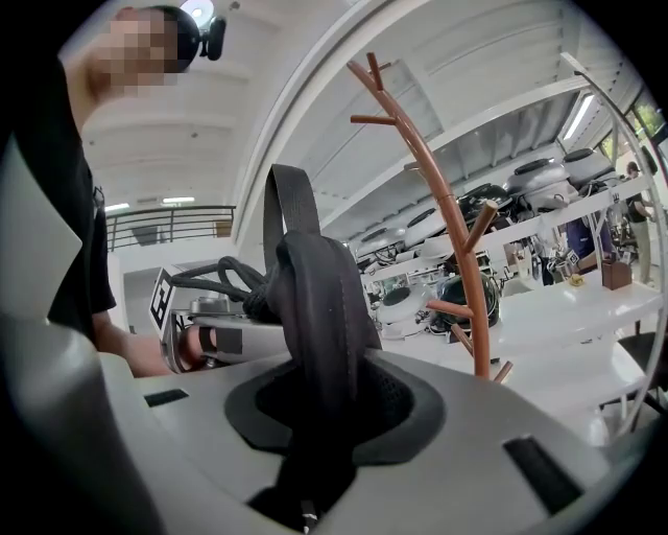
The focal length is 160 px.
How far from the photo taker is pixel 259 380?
6.0 centimetres

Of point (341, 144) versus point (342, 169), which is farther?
point (342, 169)

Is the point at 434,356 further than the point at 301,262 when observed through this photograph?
Yes

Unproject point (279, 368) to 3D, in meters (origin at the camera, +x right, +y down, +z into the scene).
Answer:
(-0.029, 0.051, 0.072)

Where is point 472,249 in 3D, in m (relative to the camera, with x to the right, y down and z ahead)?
(0.223, -0.034, 0.208)

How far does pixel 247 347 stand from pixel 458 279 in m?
1.030

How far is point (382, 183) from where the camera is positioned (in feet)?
2.364

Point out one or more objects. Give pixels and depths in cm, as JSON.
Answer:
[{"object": "wider padded strap", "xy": [319, 304], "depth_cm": 8.3}]

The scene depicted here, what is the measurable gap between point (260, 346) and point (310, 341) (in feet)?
0.213

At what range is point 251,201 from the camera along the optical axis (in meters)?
2.030

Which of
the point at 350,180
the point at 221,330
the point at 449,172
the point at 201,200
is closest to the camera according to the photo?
the point at 221,330

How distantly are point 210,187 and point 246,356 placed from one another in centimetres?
648.8

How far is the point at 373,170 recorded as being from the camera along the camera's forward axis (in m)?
2.246

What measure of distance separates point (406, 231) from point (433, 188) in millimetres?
648

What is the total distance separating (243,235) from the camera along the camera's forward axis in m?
2.573

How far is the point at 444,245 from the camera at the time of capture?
1.669 ft

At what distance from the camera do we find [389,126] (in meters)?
1.429

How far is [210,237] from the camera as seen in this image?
308.1 cm
